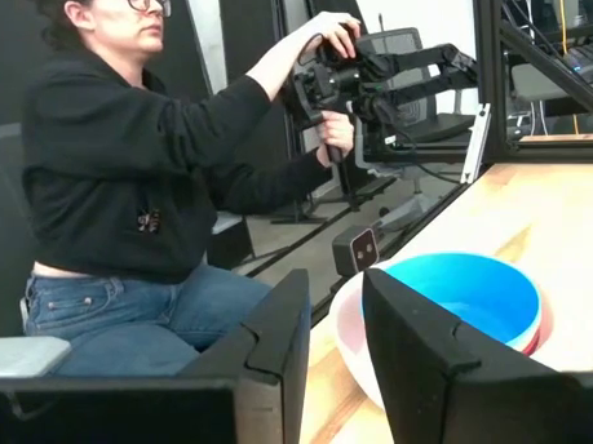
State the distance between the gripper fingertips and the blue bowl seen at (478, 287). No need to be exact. 26 cm
